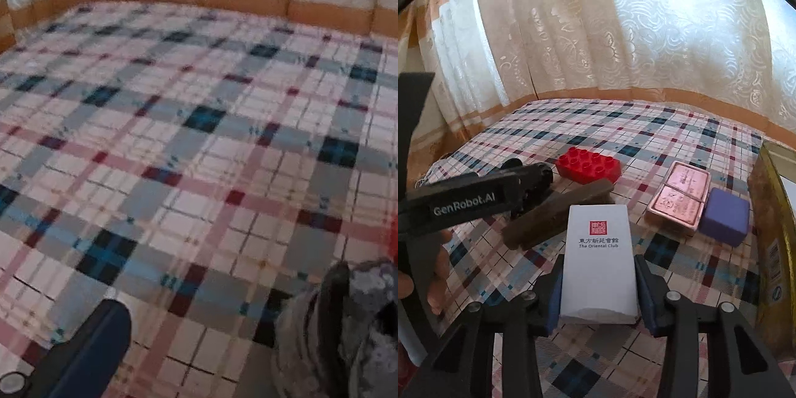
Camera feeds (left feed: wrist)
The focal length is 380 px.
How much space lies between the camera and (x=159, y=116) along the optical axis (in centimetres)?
23.5

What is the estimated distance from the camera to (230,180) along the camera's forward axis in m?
0.192

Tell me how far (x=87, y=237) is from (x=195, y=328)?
0.069 m

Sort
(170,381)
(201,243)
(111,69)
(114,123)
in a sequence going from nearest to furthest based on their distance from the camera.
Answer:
1. (170,381)
2. (201,243)
3. (114,123)
4. (111,69)

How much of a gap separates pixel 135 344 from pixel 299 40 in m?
0.283

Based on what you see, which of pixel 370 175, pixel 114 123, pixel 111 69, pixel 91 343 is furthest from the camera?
pixel 111 69

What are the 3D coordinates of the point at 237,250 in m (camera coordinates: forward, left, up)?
(0.162, -0.016, -0.022)

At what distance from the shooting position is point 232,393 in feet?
0.395

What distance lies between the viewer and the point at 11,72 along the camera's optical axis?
0.307 metres

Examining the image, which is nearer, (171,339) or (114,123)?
(171,339)

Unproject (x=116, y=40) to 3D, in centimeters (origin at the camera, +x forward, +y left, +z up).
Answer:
(32.9, 8.5, 14.7)

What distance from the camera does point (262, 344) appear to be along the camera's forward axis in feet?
0.433

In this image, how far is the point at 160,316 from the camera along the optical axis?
144 millimetres

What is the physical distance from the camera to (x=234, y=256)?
0.160m

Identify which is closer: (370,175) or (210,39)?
(370,175)

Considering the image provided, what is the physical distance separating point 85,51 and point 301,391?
0.320m

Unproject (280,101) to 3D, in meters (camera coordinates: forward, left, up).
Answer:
(0.239, -0.053, 0.065)

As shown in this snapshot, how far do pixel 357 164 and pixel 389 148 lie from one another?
2.9 cm

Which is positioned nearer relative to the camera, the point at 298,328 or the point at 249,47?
the point at 298,328

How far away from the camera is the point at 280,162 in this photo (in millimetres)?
198

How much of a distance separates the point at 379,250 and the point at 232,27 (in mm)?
262

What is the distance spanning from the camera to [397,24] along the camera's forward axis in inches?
11.38

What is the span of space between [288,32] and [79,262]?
0.276 metres
